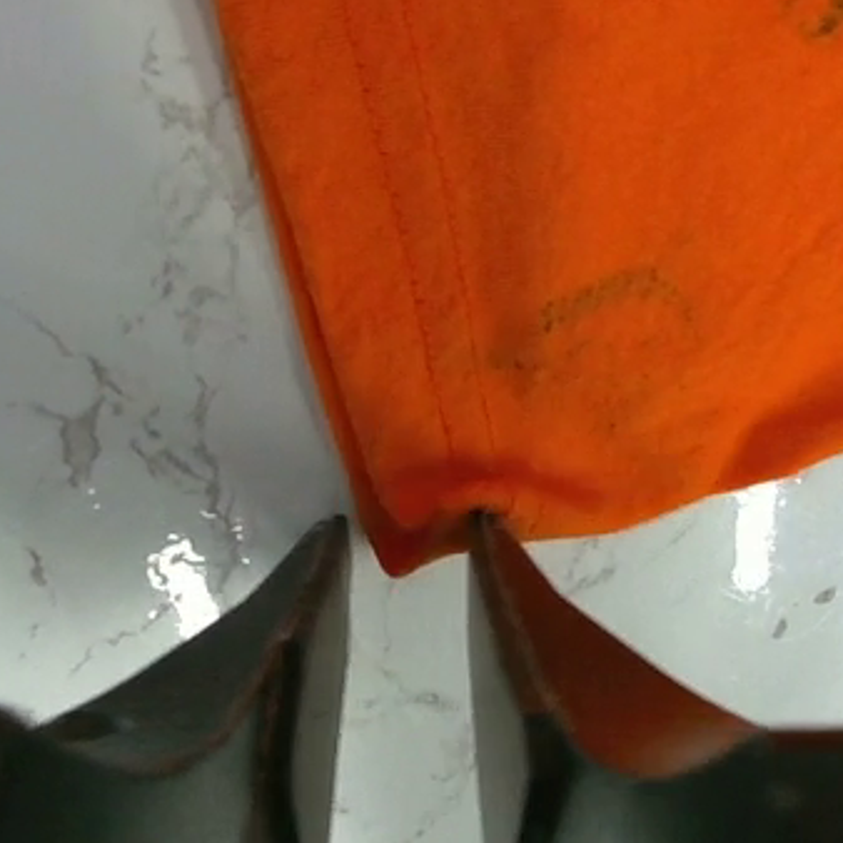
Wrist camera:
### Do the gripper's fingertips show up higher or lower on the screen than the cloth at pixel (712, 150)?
Lower.

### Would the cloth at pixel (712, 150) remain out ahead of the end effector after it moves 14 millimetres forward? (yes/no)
Yes.

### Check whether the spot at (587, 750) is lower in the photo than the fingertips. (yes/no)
Yes.

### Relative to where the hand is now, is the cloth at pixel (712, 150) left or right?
Right.

